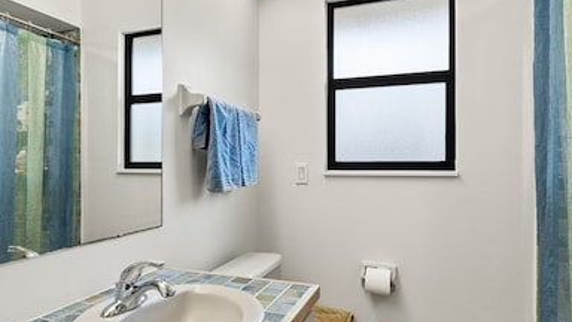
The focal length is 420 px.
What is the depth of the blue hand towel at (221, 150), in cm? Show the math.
Opposite edges: (220, 100), (220, 193)
Physical size ≈ 39.4 cm
Size in pixels = 193 - 100 = 93 px
Distance from the camera = focal length · physical size / size in pixels = 420 · 39.4 / 93 = 177.9 cm
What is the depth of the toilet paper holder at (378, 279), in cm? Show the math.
Opposite edges: (360, 278), (396, 278)
Physical size ≈ 18.2 cm
Size in pixels = 396 - 360 = 36 px
Distance from the camera = focal length · physical size / size in pixels = 420 · 18.2 / 36 = 212.3 cm
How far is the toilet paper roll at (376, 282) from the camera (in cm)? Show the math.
Opposite edges: (362, 282), (393, 282)
Physical size ≈ 15.6 cm
Size in pixels = 393 - 362 = 31 px
Distance from the camera = focal length · physical size / size in pixels = 420 · 15.6 / 31 = 211.4 cm
